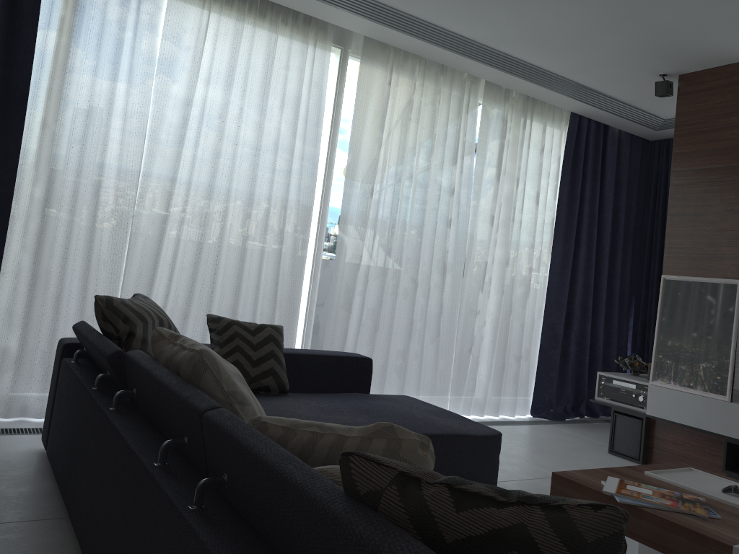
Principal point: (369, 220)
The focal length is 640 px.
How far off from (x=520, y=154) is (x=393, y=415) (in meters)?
2.77

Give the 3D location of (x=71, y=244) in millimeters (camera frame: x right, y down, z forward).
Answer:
(-1588, 132, 3392)

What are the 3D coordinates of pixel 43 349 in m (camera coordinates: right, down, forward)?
(-1.70, 0.68, 3.33)

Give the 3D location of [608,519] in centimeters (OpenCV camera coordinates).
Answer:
(29, 36, 78)

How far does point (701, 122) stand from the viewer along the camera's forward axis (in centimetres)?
408

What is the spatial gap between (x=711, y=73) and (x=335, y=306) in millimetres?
2850

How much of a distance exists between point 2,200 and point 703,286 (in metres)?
3.97

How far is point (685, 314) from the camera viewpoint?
156 inches

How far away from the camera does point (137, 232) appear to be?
3579 mm

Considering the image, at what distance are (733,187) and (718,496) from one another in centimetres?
224

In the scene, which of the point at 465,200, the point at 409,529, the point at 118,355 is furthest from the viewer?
the point at 465,200

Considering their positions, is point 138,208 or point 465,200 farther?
point 465,200

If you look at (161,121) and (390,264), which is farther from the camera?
(390,264)

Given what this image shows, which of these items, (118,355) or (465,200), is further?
(465,200)

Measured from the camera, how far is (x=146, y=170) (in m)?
3.60

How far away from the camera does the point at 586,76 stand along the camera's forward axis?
4.52m

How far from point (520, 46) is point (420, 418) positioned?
8.08 feet

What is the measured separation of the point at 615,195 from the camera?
5.77 metres

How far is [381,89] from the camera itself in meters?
4.39

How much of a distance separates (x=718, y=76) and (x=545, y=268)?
1.95m

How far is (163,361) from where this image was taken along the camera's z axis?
1.91 m

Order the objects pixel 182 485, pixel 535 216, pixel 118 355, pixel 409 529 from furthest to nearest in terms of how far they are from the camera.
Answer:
1. pixel 535 216
2. pixel 118 355
3. pixel 182 485
4. pixel 409 529

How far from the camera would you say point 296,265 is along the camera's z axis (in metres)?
4.10
